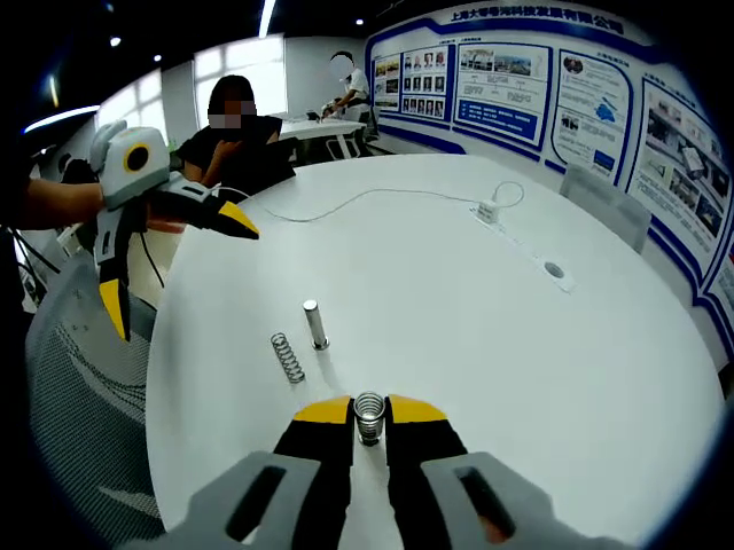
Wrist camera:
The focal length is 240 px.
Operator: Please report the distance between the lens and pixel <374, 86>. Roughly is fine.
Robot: 328 cm
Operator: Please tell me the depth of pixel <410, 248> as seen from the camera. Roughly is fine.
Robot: 35 cm
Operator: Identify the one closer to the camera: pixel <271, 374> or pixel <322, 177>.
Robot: Pixel <271, 374>
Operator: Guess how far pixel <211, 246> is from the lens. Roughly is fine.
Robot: 36 cm
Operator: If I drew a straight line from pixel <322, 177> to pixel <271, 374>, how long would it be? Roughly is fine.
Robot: 55 cm
